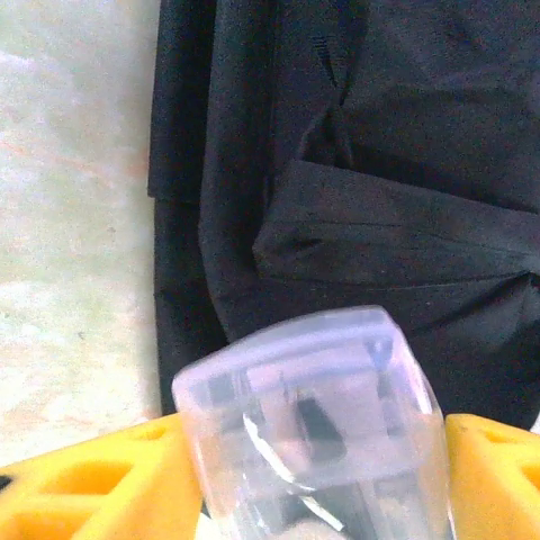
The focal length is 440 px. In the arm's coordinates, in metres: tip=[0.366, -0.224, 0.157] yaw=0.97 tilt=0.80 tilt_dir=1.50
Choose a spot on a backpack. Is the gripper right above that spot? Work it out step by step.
Backpack: pixel (432, 135)
Spot straight below the gripper: (324, 407)
Gap right in the picture ≈ 0.104 m
Gap up in the picture ≈ 0.073 m
Picture right, in the arm's axes = (cos(yaw), sin(yaw)) = (cos(0.97), sin(0.97)) = (0.565, 0.825)
Picture up, in the arm's axes = (-sin(yaw), cos(yaw)) = (-0.825, 0.565)
Move = gap right × picture right + gap up × picture up = 0.104 × (0.565, 0.825) + 0.073 × (-0.825, 0.565) = (-0.001, 0.127) m
New position = tip + move = (0.366, -0.224) + (-0.001, 0.127) = (0.365, -0.097) m
Distance to move = √((-0.001)² + 0.127²) = 0.127 m
Lined up (within 0.02 m)? 0.127 ≥ 0.02, so no
